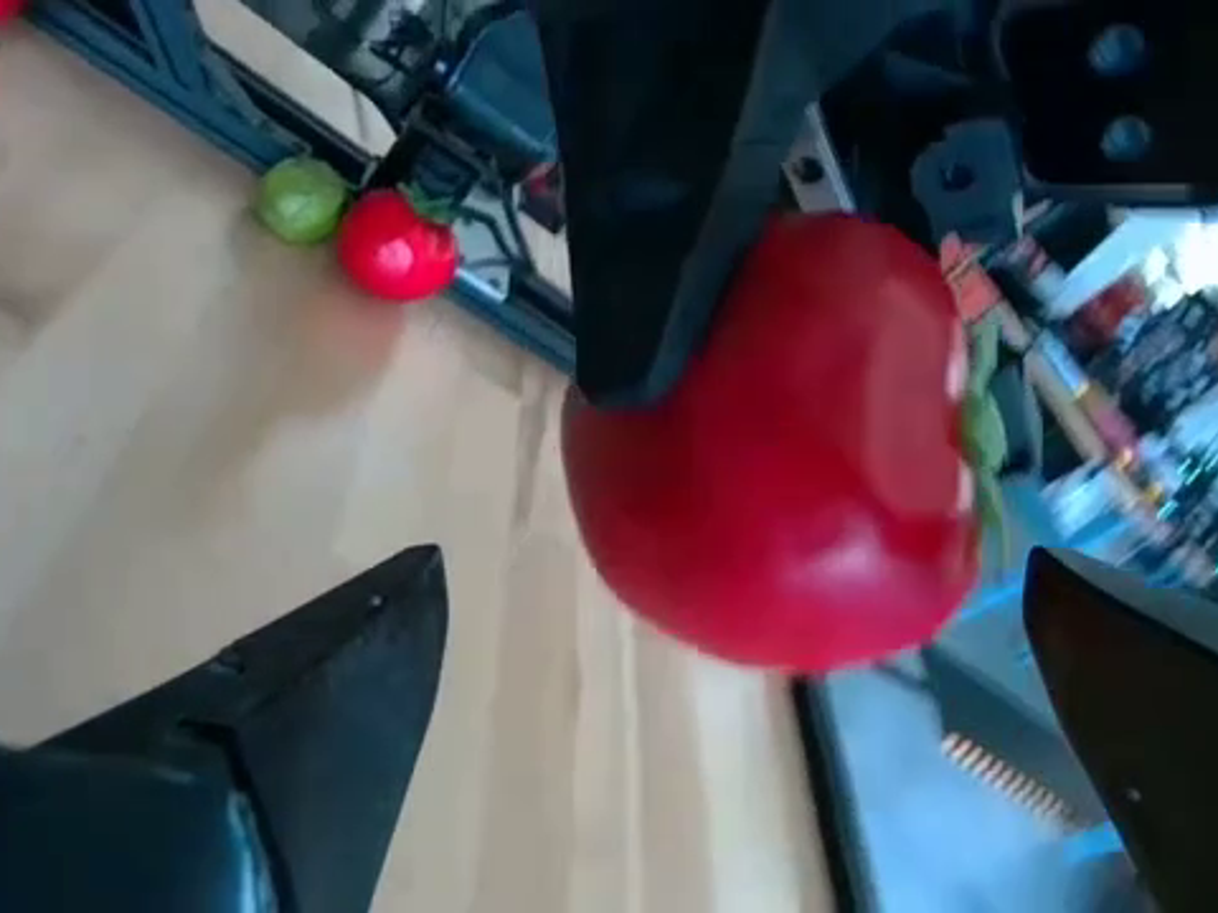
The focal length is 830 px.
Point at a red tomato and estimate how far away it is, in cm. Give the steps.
Position in the image: (772, 493)
Edge pixels: (754, 250), (782, 665)
Size in pixels = sqrt((782 - 754)^2 + (665 - 250)^2) = 416 px
Actual size ≈ 5.2 cm
Depth = focal length * actual size / size in pixels = 830 * 5.2 / 416 = 10.4 cm
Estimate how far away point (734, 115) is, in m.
0.11
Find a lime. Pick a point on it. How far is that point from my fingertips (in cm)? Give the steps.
Where the fingertips would meet: pixel (735, 597), depth ≈ 10.9 cm
Lime: pixel (305, 188), depth ≈ 47.9 cm
Forward = object depth - fingertip depth = 47.9 - 10.9 = 37.0 cm
Right of the fingertips ≈ -21.5 cm
Down from the fingertips ≈ -17.5 cm
Total distance = sqrt(forward^2 + right^2 + down^2) = sqrt(37.0^2 + (-21.5)^2 + (-17.5)^2) = 46.2 cm
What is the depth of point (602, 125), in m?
0.12
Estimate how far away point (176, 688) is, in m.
0.07
